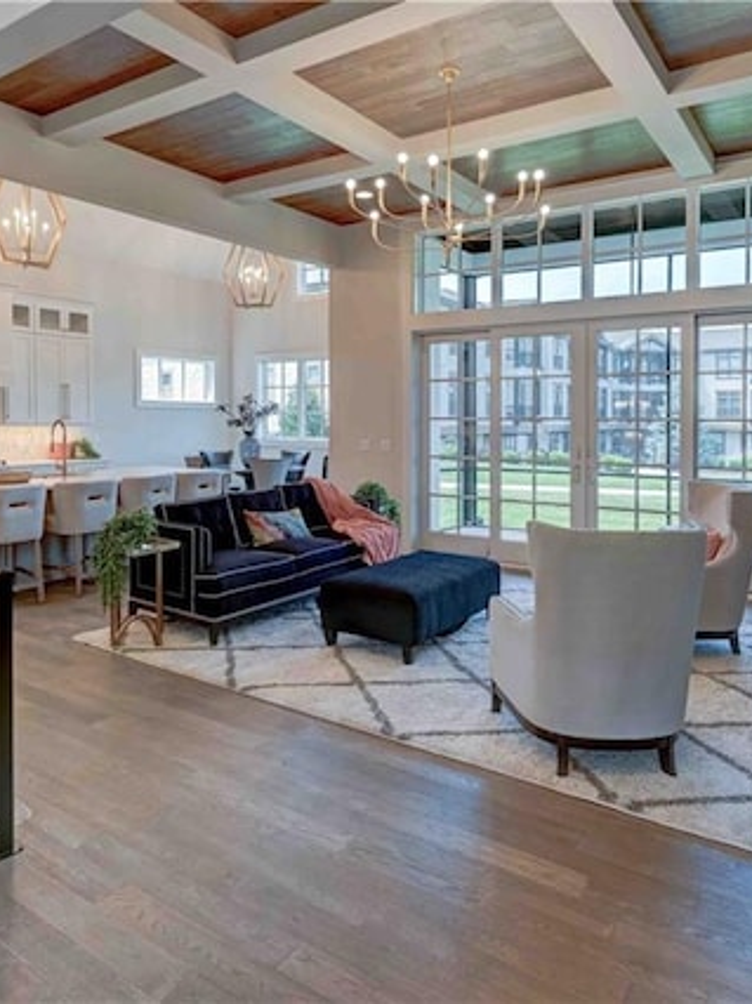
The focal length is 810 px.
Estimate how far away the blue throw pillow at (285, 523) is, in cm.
614.8
